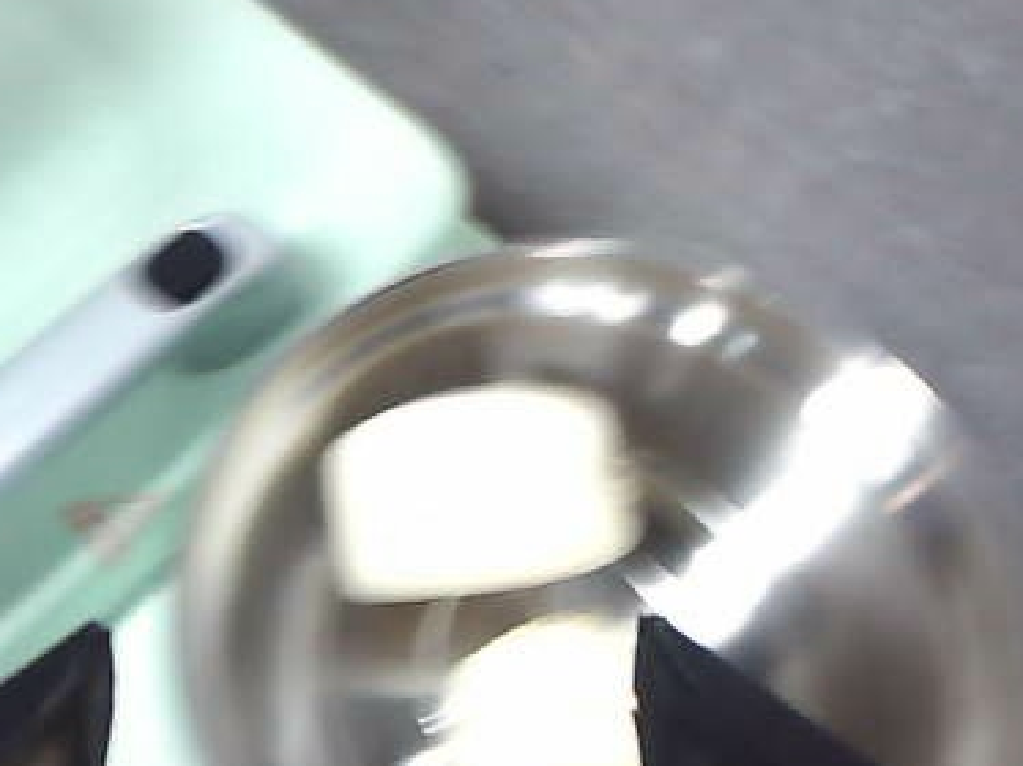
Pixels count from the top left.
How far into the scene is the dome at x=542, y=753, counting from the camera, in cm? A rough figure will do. Around 23 cm
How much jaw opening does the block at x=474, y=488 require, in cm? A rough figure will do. Around 4 cm
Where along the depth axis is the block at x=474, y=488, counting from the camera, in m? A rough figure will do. Around 0.25 m
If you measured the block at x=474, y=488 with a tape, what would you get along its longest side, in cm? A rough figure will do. Around 7 cm
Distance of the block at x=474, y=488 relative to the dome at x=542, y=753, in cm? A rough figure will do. Around 5 cm
